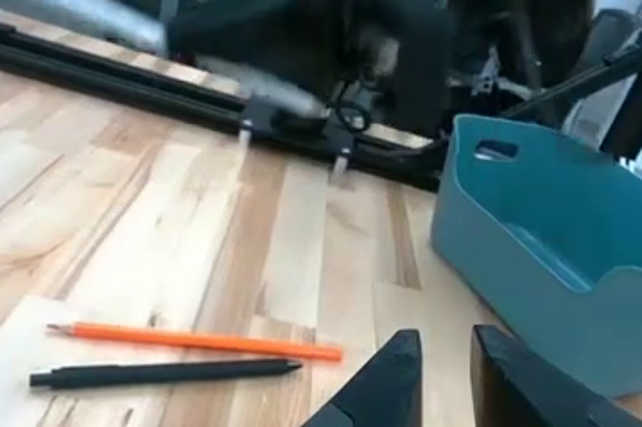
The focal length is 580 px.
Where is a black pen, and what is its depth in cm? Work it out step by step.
Pixel: (90, 377)
Endpoints: (29, 380), (299, 365)
Size in the image = sqrt((299 - 29)^2 + (380 - 365)^2) = 270 px
Actual size ≈ 14.5 cm
Distance = focal length * actual size / size in the image = 580 * 14.5 / 270 = 31.1 cm
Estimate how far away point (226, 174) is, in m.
0.557
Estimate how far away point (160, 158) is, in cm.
54.1
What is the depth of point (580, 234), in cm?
61.6
